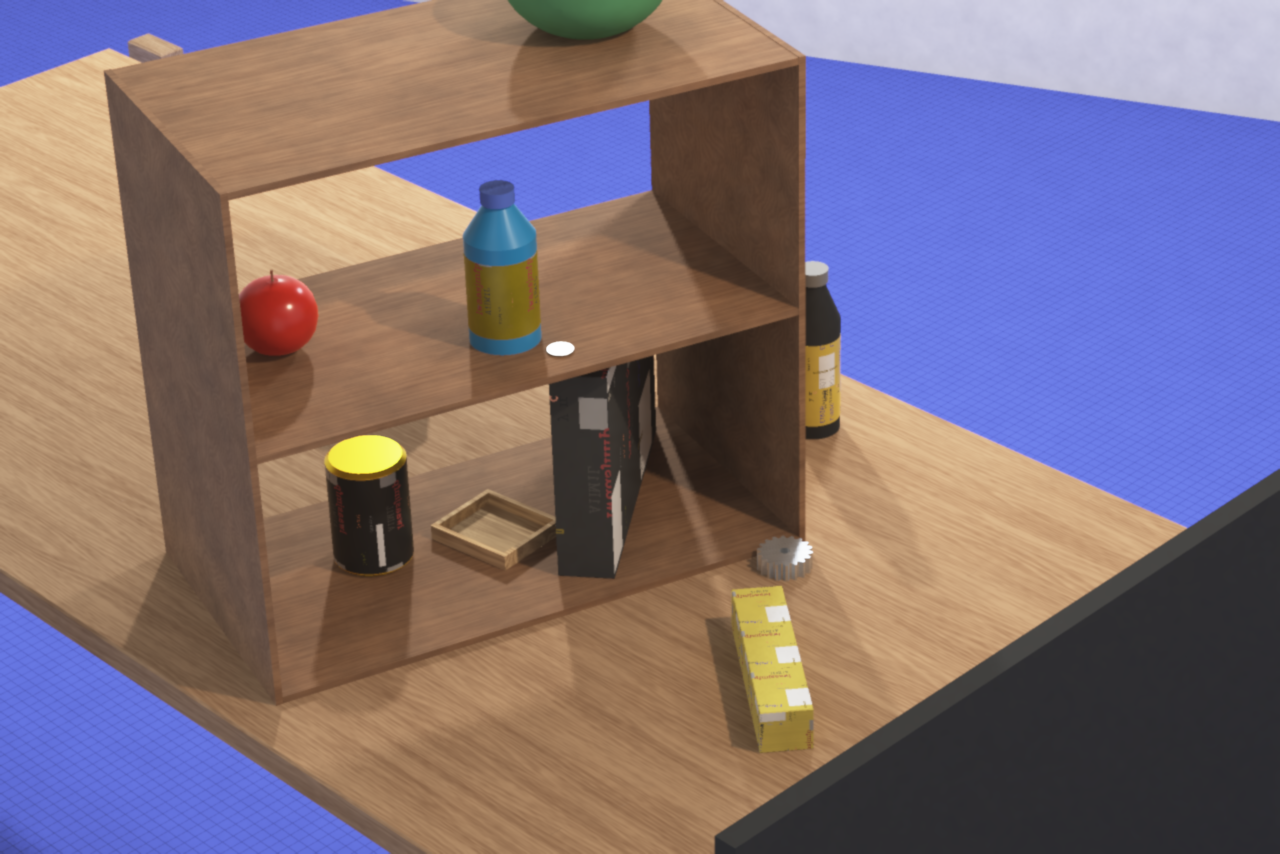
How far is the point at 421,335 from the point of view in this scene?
2566mm

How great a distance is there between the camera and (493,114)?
2386 millimetres

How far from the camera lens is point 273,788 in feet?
12.626

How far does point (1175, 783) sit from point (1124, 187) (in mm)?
3018

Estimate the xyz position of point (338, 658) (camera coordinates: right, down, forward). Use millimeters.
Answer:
(-263, 202, 2561)

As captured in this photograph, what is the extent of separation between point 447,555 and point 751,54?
55.7cm

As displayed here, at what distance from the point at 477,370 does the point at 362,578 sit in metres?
0.271

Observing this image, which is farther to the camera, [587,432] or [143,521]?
[143,521]

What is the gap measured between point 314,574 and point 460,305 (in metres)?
0.287

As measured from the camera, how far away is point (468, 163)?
549.9 cm

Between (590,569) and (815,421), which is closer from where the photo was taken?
(590,569)

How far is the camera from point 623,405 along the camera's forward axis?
8.716 feet

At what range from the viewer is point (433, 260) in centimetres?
269.0

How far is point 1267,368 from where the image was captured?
4741 millimetres

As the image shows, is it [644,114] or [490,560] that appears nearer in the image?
[490,560]

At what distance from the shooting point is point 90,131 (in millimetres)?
3556

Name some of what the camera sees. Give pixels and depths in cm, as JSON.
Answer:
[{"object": "gear", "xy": [784, 558], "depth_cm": 266.0}, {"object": "coin", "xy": [560, 349], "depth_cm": 253.3}]

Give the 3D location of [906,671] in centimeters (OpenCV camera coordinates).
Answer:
(23.0, 21.1, 253.1)
